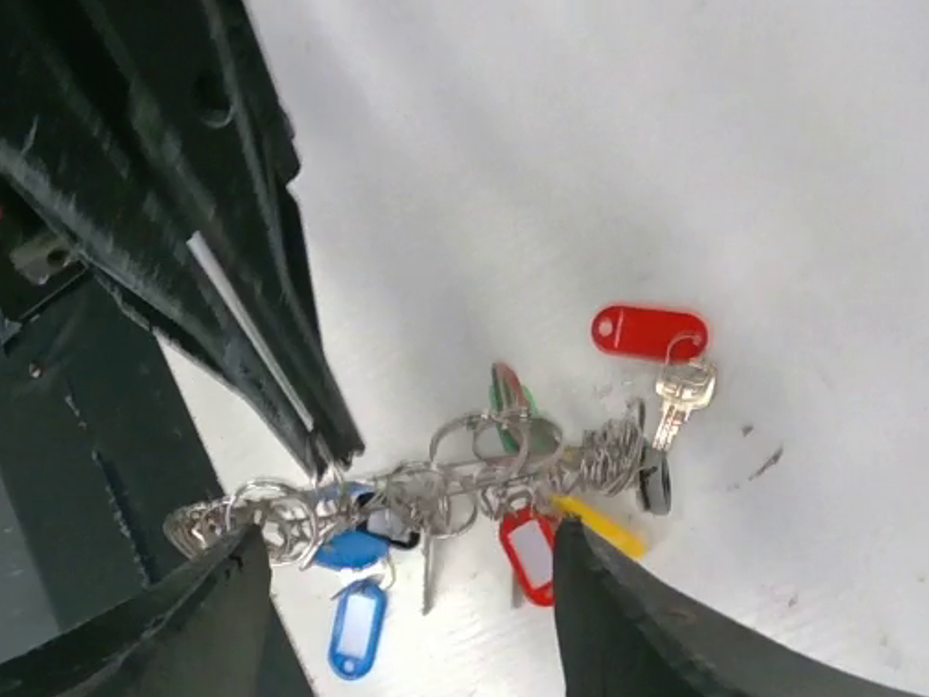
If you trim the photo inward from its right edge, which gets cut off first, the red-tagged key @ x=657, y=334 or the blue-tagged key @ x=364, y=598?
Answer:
the red-tagged key
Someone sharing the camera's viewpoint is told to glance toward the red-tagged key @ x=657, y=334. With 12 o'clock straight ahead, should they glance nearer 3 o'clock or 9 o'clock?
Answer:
3 o'clock
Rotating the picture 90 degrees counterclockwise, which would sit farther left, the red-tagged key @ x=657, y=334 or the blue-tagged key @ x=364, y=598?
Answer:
the red-tagged key
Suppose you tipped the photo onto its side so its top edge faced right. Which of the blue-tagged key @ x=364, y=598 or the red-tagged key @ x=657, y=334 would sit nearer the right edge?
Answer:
the red-tagged key
